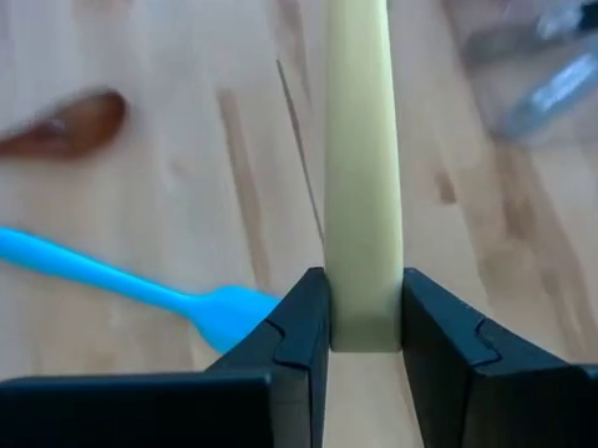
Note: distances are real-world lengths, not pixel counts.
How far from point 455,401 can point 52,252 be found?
0.824 ft

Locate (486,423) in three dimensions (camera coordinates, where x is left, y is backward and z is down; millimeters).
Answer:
(-28, -58, 30)

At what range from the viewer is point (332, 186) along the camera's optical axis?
0.097m

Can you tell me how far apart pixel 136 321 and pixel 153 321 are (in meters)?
0.010

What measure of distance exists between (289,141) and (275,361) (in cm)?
21.1

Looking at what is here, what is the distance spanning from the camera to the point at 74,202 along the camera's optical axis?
0.263m

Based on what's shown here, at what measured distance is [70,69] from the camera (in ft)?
0.927

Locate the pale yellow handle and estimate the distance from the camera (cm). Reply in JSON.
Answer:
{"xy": [363, 316], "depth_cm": 9.3}

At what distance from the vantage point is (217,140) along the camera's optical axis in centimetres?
26.4

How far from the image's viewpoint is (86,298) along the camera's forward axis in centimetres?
25.1

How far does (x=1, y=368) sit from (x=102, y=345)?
2.31 inches

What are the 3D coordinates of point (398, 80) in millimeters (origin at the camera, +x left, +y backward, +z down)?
(-65, -261, -95)

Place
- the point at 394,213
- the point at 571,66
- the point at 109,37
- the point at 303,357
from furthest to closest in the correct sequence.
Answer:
the point at 109,37 > the point at 571,66 > the point at 394,213 > the point at 303,357

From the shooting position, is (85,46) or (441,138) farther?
(85,46)

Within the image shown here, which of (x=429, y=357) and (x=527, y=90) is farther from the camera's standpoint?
(x=527, y=90)

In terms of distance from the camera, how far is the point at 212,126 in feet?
0.871

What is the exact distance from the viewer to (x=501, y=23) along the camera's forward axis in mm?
256

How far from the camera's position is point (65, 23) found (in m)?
0.290
